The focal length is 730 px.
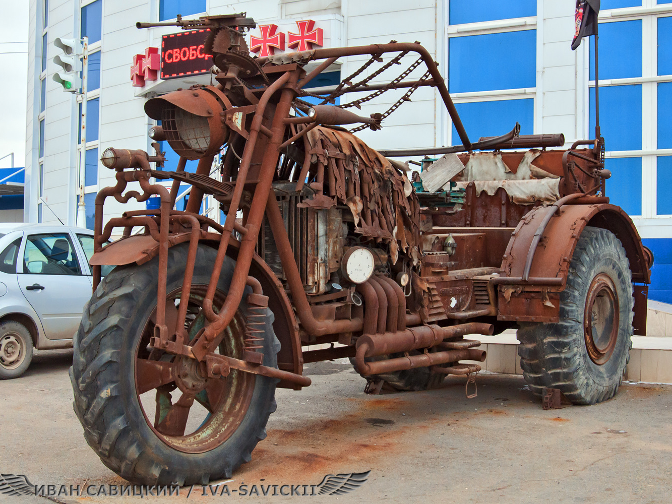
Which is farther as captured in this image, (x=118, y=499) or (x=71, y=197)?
(x=71, y=197)

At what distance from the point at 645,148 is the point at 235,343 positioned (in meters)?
10.2

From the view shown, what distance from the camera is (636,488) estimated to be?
3.98 meters

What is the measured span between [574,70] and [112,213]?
12657 mm

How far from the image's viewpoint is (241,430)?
163 inches

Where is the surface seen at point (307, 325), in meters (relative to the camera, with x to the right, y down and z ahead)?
(-0.18, 0.47, 4.67)

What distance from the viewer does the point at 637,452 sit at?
4.73m

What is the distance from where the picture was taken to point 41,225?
8.91m

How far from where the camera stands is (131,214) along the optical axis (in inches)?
159

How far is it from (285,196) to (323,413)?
2083 millimetres

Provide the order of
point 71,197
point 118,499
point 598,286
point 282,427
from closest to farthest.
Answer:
point 118,499, point 282,427, point 598,286, point 71,197

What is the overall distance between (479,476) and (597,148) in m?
4.47

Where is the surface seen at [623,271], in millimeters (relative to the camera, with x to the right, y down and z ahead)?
(2768, 187, 6995)

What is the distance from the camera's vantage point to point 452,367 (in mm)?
6506

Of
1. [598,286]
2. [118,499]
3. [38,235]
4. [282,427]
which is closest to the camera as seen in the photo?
[118,499]

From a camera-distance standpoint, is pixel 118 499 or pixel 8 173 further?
pixel 8 173

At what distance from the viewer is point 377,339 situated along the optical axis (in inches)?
197

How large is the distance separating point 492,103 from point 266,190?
394 inches

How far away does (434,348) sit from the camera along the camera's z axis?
238 inches

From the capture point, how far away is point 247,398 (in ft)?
13.9

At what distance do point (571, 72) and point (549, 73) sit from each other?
38cm

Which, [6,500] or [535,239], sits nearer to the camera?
[6,500]

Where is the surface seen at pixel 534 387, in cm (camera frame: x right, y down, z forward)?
(169, 116, 623)
